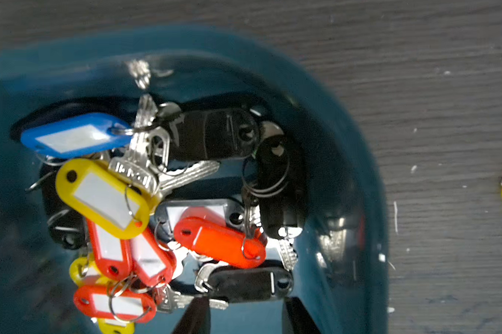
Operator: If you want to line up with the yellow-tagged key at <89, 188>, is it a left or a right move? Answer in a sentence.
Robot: Compared with the jaws, the yellow-tagged key at <89, 188> is off to the left.
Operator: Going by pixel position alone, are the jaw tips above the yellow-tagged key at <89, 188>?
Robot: No.
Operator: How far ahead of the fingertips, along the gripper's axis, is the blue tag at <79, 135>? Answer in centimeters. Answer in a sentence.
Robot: Only counting the approach direction, the blue tag at <79, 135> is forward of the fingertip plane by 3.5 centimeters.
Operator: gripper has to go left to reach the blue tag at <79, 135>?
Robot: yes
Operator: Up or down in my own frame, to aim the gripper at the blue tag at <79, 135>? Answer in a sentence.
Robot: In the end effector's frame, pointing straight at the blue tag at <79, 135> requires the gripper to move up.
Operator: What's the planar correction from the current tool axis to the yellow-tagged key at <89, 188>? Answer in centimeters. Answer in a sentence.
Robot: Aligning the claw with the yellow-tagged key at <89, 188> in the end effector's frame takes 7.6 centimeters to the left and 2.8 centimeters up.
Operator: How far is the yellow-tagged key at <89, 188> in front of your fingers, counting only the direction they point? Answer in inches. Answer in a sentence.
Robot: Measured along the approach axis, the fingertips are short of the yellow-tagged key at <89, 188> by 1.3 inches.
